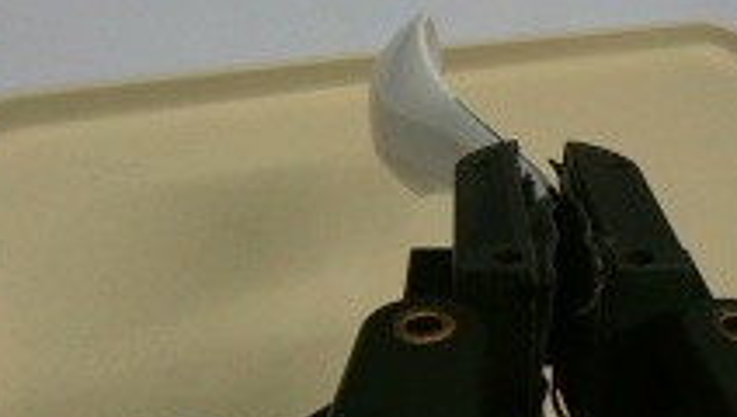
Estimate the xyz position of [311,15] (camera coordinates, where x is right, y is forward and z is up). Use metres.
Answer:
(-0.024, 0.334, 0.084)

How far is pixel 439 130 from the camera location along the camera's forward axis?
0.525 feet

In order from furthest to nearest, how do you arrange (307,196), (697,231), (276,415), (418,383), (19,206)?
1. (697,231)
2. (307,196)
3. (19,206)
4. (276,415)
5. (418,383)

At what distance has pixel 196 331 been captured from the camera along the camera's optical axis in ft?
0.75

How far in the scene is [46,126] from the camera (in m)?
0.26

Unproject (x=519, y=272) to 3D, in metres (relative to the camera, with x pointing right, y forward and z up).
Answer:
(0.016, 0.078, -0.007)

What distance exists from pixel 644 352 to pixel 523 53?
27.3cm

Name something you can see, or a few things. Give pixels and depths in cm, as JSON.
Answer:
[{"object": "spoon", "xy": [418, 105], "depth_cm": 16.3}]

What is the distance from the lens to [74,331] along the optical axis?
223 mm

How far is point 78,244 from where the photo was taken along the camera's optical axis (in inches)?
9.46

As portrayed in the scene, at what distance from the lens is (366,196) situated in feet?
0.90

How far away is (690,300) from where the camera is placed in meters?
0.08

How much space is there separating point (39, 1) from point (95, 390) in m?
0.17

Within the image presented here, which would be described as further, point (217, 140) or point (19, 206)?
point (217, 140)

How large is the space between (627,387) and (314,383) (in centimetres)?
15.6

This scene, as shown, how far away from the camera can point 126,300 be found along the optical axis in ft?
0.76

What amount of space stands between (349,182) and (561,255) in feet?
0.61

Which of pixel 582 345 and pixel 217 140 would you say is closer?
pixel 582 345
